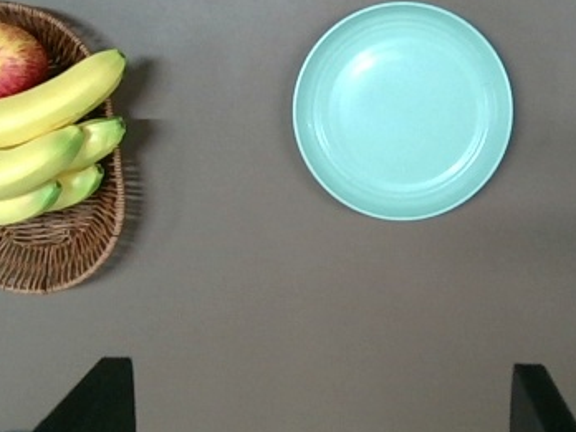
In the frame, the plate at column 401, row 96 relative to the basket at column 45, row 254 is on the right.
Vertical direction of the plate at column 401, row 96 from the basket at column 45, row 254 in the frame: up
